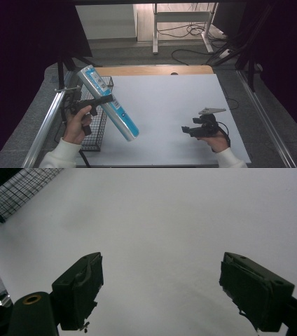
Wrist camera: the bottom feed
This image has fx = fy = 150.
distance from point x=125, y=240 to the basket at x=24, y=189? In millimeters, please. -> 294
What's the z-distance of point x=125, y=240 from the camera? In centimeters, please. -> 20.5
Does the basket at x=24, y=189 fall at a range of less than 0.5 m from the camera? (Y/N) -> Y.
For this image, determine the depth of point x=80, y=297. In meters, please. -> 0.069
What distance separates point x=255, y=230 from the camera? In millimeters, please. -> 160
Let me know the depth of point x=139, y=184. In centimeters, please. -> 25.2
